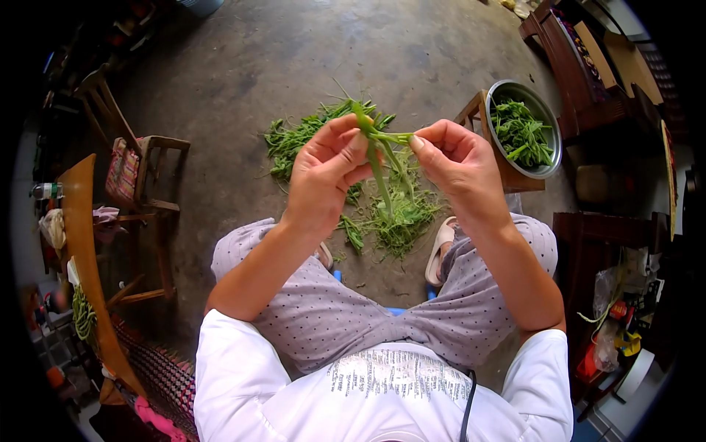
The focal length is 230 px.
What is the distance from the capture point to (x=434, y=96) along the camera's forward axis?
2.449 feet

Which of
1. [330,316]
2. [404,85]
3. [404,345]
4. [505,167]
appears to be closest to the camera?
[404,345]

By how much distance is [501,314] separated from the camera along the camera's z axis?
0.290 meters

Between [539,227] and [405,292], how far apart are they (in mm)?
601

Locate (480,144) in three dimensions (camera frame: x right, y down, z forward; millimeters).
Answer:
(111, -69, 172)

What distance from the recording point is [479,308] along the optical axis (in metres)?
0.322

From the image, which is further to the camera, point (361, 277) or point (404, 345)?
point (361, 277)

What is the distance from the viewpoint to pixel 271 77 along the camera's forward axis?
770mm

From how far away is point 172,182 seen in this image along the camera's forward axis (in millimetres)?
796

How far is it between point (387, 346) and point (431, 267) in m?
0.408

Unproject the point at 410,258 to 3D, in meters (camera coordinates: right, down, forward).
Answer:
(0.194, 0.131, 0.790)

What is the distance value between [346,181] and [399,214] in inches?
20.46

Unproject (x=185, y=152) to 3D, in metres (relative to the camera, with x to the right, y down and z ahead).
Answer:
(-0.780, -0.315, 0.788)

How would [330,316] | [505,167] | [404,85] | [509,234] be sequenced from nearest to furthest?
[509,234] → [330,316] → [505,167] → [404,85]

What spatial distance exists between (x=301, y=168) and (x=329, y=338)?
0.339 m

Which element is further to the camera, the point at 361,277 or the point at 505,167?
the point at 361,277

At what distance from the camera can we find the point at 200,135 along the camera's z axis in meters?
0.797

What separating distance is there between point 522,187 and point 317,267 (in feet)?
1.837

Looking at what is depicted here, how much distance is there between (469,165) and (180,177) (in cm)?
110.9

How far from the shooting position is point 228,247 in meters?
0.333

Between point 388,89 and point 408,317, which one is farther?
point 388,89

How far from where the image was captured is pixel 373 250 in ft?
2.592

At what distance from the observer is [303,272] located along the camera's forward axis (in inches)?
17.25
